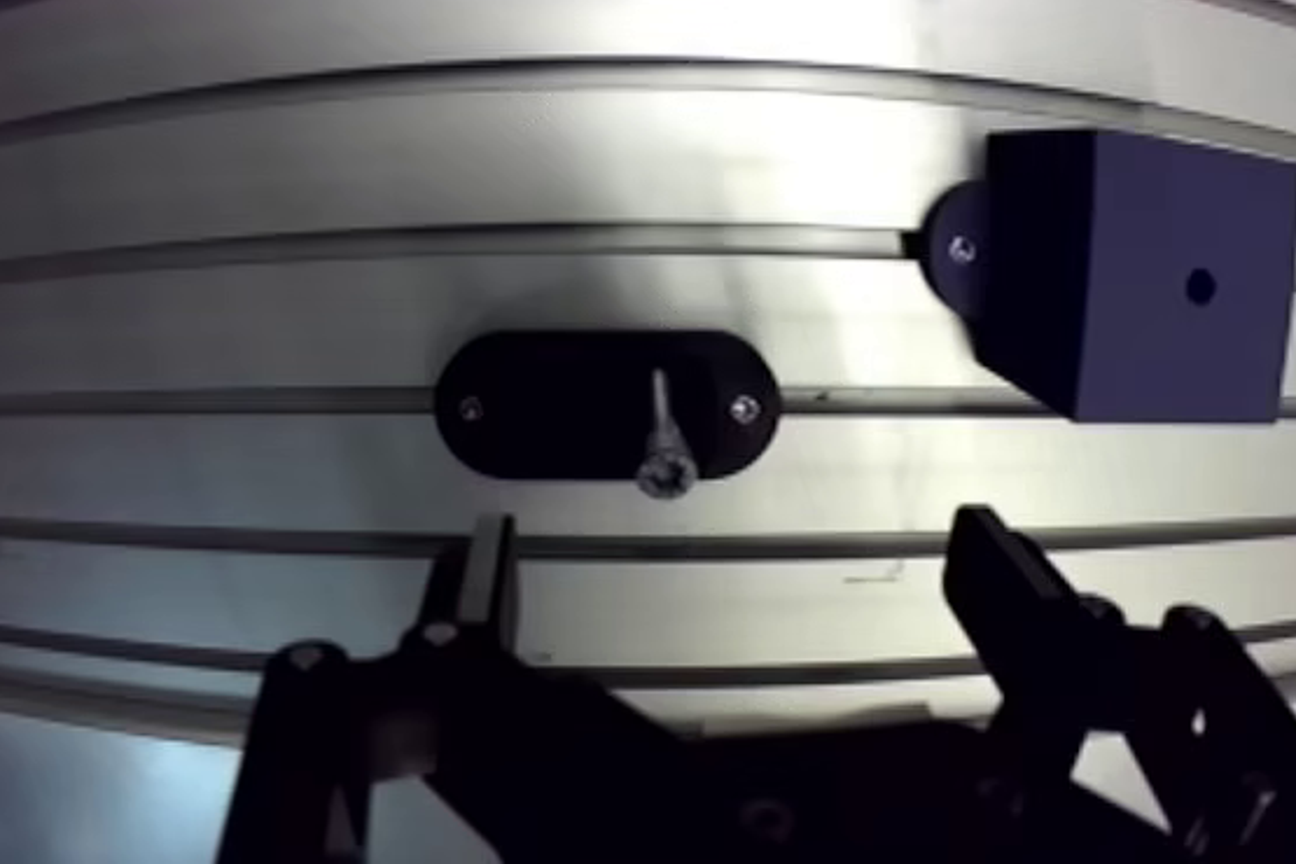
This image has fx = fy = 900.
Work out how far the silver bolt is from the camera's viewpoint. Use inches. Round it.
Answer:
Close to 9 inches.
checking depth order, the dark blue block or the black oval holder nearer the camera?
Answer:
It looks like the dark blue block is nearer.
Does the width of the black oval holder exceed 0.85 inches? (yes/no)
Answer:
yes
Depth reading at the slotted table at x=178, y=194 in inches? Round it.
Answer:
The slotted table sits about 10 inches away.
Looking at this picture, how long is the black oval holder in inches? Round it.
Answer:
4 inches or so.
